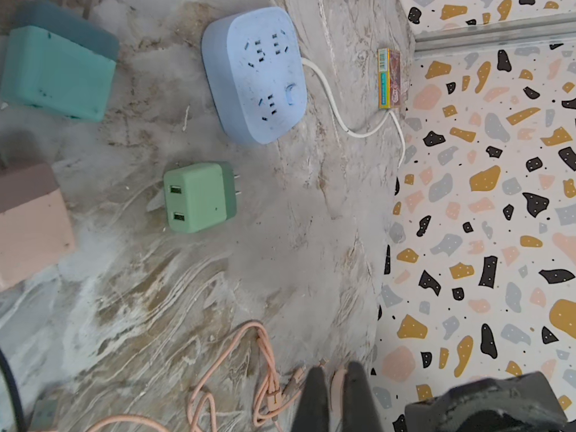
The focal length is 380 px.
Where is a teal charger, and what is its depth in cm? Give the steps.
Pixel: (62, 54)
Edges: (47, 111), (72, 13)
Span in pixels = sqrt((72 - 47)**2 + (111 - 13)**2) = 101 px
True span ~ 4.6 cm
Distance from the camera = focal length * true span / span in pixels = 380 * 4.6 / 101 = 17.3 cm
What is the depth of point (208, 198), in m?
0.267
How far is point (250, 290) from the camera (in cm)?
35.0
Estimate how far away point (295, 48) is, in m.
0.351
